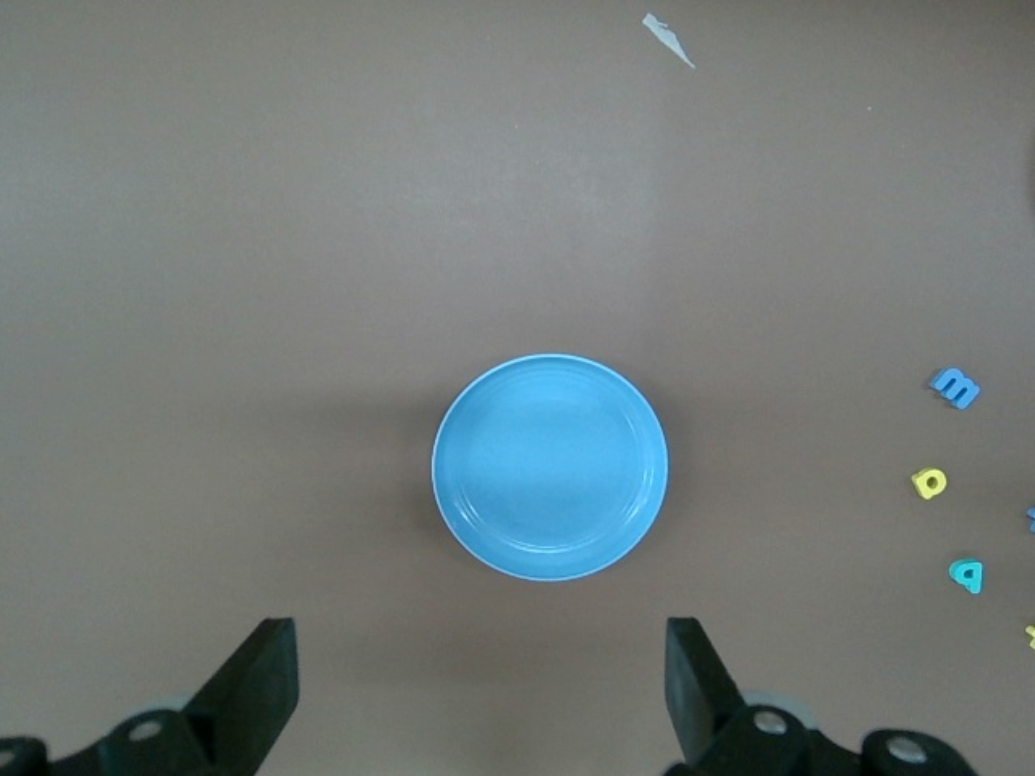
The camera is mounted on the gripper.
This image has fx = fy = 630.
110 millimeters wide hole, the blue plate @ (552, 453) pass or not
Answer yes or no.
No.
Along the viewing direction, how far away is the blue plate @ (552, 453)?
0.537 meters.
